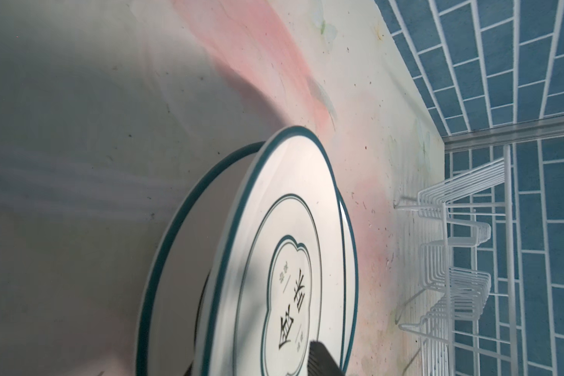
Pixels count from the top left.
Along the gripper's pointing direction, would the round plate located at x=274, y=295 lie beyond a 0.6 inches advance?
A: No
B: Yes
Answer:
B
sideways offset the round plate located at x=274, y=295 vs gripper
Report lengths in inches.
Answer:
Right by 0.3 inches.
